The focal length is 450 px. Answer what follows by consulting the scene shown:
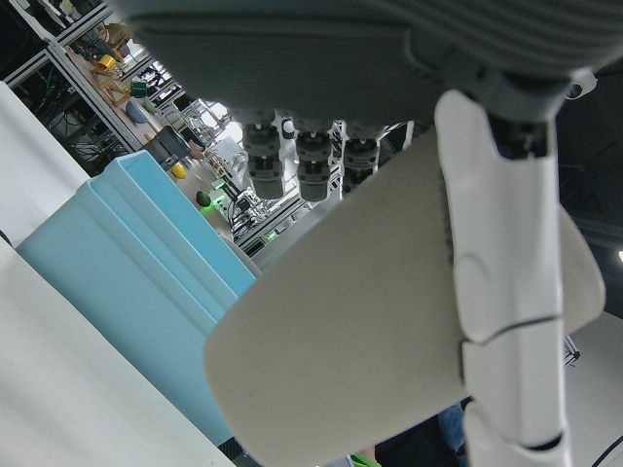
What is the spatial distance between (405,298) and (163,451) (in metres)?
0.369

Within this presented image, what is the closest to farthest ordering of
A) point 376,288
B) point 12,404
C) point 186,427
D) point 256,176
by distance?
1. point 376,288
2. point 256,176
3. point 12,404
4. point 186,427

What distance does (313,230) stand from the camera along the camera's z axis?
111mm

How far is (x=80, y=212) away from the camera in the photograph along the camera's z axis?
41.8 centimetres

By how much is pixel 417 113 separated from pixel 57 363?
1.191 feet

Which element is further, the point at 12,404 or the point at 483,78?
the point at 12,404

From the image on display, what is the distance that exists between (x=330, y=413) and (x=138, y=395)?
36.7 cm

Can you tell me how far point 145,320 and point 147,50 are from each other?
0.413 m

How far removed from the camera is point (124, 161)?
475 mm

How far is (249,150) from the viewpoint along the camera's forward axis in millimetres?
188

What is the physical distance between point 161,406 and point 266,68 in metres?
0.434

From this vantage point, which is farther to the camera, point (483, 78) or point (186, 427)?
point (186, 427)

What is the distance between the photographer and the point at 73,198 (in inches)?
16.46

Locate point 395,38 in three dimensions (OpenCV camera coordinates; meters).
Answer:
(0.013, -0.031, 0.073)

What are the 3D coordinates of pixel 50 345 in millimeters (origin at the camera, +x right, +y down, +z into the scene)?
(-209, 91, 357)

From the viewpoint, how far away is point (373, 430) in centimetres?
11.1

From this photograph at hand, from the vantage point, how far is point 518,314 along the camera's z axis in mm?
77

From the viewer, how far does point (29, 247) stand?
0.419 metres

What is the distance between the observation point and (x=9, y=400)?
28.5cm

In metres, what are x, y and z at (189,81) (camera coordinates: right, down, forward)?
(-0.024, -0.029, 0.086)

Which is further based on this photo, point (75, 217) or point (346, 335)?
point (75, 217)

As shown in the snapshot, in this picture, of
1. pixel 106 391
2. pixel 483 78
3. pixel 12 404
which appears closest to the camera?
pixel 483 78

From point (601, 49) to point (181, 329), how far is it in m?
0.452
